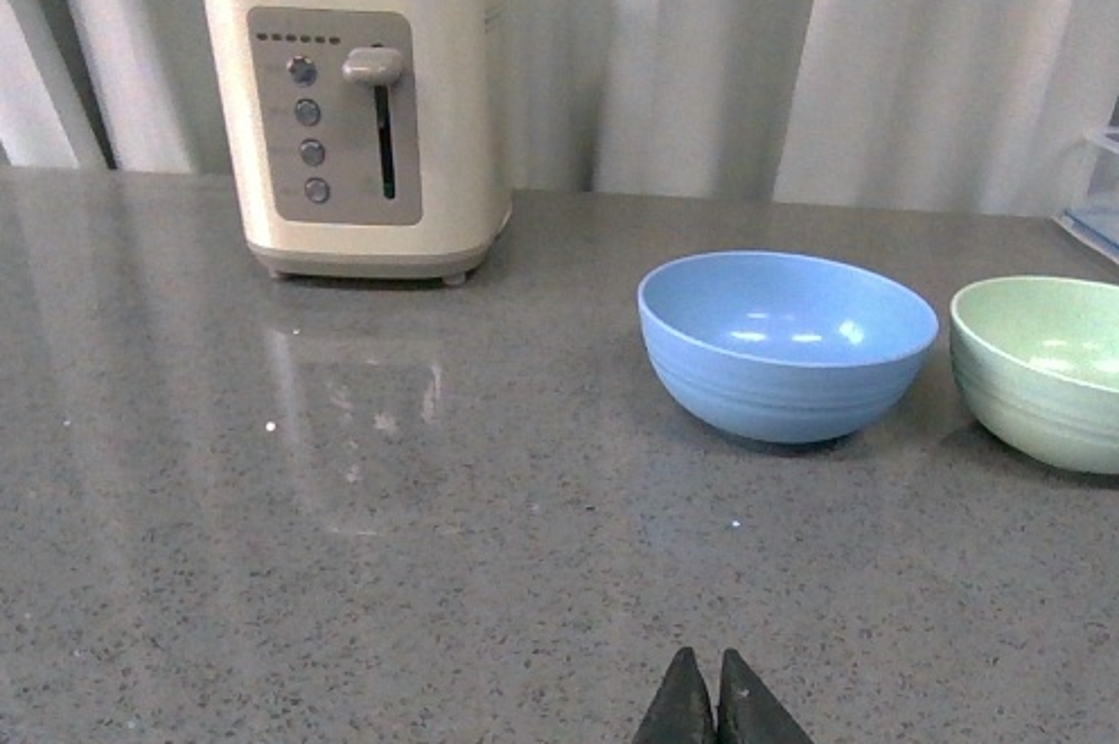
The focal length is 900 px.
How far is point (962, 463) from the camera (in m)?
0.402
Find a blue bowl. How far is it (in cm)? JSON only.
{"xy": [829, 332], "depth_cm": 45.3}
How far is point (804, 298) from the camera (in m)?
0.457
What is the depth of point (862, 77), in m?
0.705
